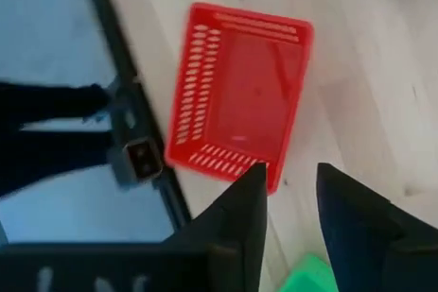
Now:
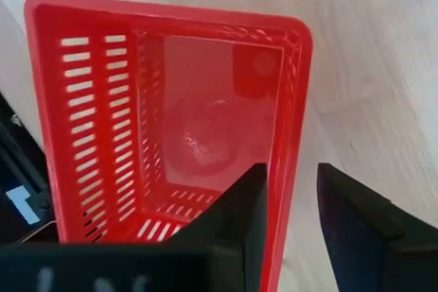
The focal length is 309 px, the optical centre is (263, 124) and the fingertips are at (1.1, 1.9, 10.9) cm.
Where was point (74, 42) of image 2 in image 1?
[199, 31]
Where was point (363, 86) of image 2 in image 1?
[343, 70]
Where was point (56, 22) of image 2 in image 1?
[196, 15]
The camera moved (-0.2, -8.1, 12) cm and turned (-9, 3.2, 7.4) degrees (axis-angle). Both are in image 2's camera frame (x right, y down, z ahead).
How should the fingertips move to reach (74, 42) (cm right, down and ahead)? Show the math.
Same point in image 1: (199, 31)
Lens distortion: small
Corrected for the turn = (199, 31) rotated by (9, -3.2, -7.4) degrees = (161, -16)
Parallax in x = 161 - 74 = 87 px
Pixels from centre = 161 - 263 = -102 px
Depth = (focal length * move right - pixels from centre * move ahead) / parallax = (309 * (-0.2) - (-102) * 12) / 87 = (-61.8 - (-1224)) / 87 = 1162.2 / 87 = 13.4 cm
Right of the camera ~ -8.4 cm
Down from the camera ~ -3.6 cm
From the fingertips = (right, down, depth) - fingertips = (-8.4, -3.6, 13.4) - (1.1, 1.9, 10.9) = (-9.5, -5.5, 2.5) cm
Is that point where the fingertips would close? no
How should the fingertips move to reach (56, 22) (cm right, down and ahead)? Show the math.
Same point in image 1: (196, 15)
Lens distortion: small
Corrected for the turn = (196, 15) rotated by (9, -3.2, -7.4) degrees = (154, -34)
Parallax in x = 154 - 56 = 98 px
Pixels from centre = 154 - 263 = -109 px
Depth = (focal length * move right - pixels from centre * move ahead) / parallax = (309 * (-0.2) - (-109) * 12) / 98 = (-61.8 - (-1308)) / 98 = 1246.2 / 98 = 12.7 cm
Right of the camera = (x - centre x) * depth / focal length = (56 - 263) * 12.7 / 309 = -8.5 cm
Down from the camera = (y - centre y) * depth / focal length = (22 - 124) * 12.7 / 309 = -4.2 cm
From the fingertips = (right, down, depth) - fingertips = (-8.5, -4.2, 12.7) - (1.1, 1.9, 10.9) = (-9.6, -6.1, 1.8) cm
Is that point where the fingertips would close? no
